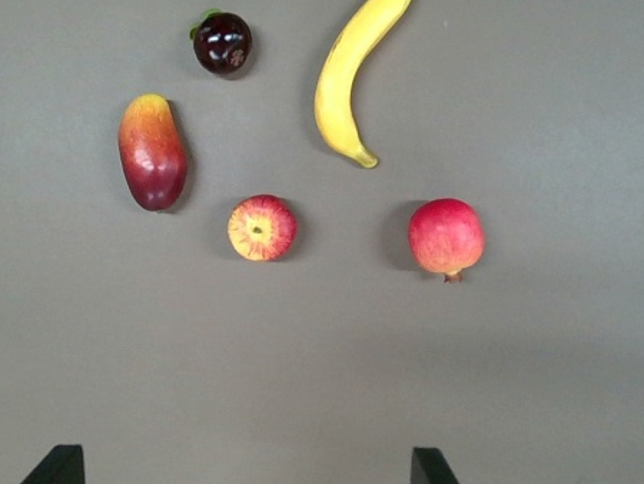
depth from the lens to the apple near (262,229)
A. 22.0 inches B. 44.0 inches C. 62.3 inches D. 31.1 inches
A
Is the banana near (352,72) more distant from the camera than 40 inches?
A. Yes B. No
B
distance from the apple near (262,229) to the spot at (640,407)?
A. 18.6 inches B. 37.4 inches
A
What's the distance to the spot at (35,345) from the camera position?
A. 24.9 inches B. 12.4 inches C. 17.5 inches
A
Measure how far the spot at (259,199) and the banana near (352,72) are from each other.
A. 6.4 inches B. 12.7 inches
A
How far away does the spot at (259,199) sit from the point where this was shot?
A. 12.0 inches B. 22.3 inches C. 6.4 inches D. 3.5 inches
B
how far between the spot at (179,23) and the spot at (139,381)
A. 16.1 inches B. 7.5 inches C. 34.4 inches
A
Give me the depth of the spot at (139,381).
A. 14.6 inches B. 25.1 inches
B
